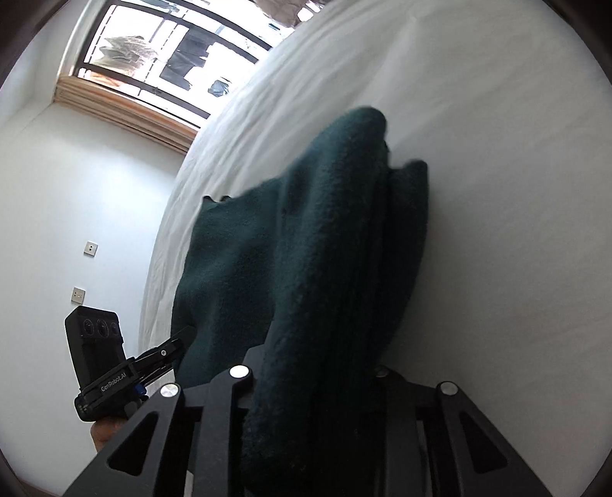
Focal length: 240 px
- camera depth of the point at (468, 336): 81 mm.
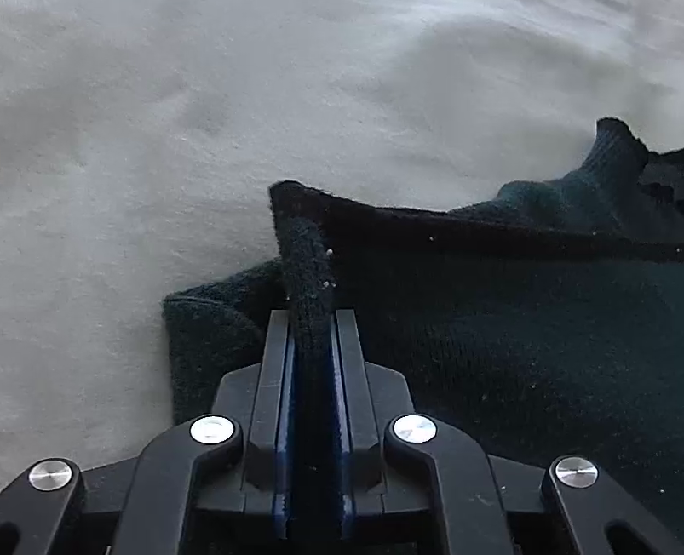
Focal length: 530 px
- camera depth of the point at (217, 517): 68 mm.
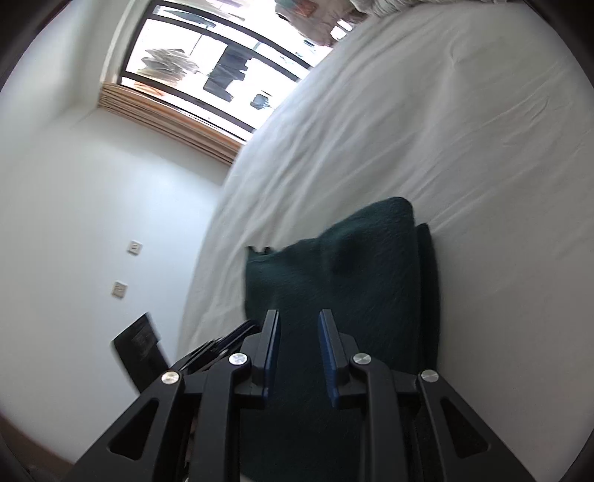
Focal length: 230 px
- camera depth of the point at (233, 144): 2142 mm.
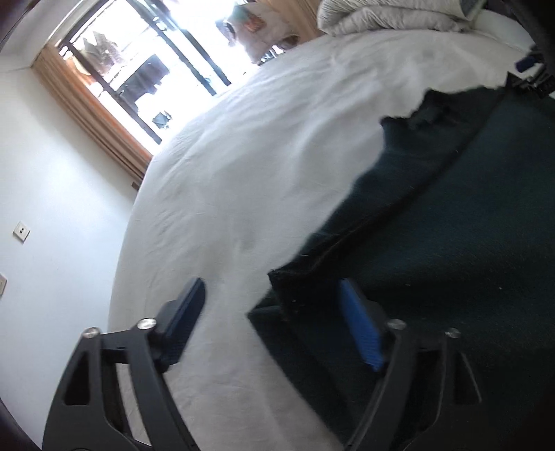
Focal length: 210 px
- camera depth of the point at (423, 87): 219 mm.
